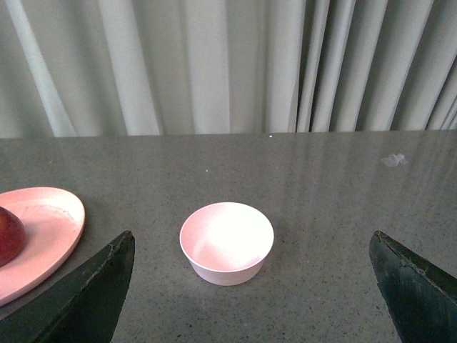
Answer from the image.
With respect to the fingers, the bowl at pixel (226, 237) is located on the left.
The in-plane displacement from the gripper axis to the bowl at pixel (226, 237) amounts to 1 inch left and 9 inches down.
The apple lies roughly 16 inches from the fingertips.
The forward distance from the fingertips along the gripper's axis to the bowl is 9 inches.
